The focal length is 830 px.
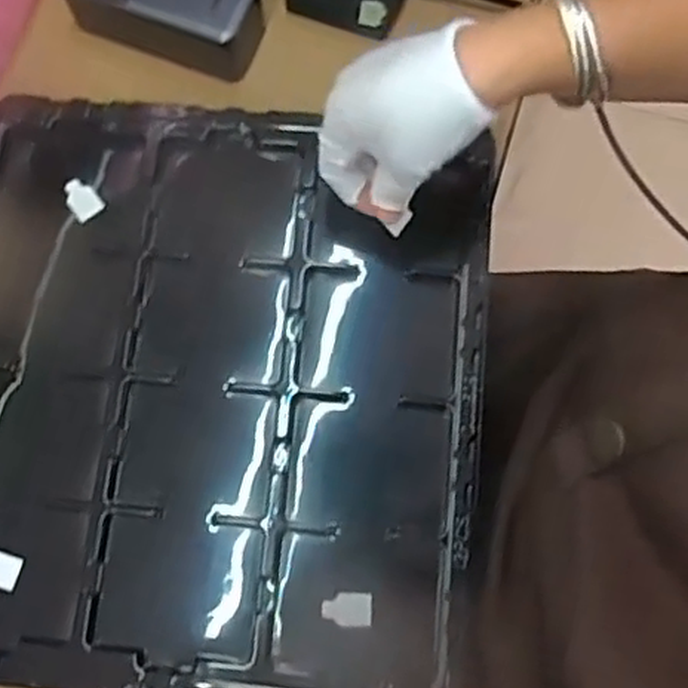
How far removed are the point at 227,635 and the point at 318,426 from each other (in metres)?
0.135

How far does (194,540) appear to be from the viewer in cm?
49.6

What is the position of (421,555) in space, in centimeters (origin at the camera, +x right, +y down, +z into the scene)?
(4.6, 12.5, 49.0)

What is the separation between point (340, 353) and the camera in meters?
0.524

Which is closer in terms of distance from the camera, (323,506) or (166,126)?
(323,506)

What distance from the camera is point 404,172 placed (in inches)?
18.53

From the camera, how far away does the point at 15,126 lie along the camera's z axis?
0.553 m

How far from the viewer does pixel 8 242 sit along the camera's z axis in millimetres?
536

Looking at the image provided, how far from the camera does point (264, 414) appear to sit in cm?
51.8

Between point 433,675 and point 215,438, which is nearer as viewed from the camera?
point 433,675

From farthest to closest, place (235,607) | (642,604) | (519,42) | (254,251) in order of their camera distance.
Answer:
(254,251) → (235,607) → (519,42) → (642,604)

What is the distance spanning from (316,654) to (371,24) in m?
0.411

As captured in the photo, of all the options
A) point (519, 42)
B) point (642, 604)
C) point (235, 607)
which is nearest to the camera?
point (642, 604)

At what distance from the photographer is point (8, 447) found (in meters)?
0.512

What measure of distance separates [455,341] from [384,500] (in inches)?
4.23

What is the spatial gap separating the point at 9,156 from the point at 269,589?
33.2 cm

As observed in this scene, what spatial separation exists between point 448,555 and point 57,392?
0.268m

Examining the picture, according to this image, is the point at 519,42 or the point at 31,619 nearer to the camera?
the point at 519,42

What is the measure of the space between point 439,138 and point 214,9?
199 millimetres

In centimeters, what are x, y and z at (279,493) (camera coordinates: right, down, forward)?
(-3.9, 9.1, 50.0)

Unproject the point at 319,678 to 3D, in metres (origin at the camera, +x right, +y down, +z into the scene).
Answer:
(-0.014, 0.193, 0.469)

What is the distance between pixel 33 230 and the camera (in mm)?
542

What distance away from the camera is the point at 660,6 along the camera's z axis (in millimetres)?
431
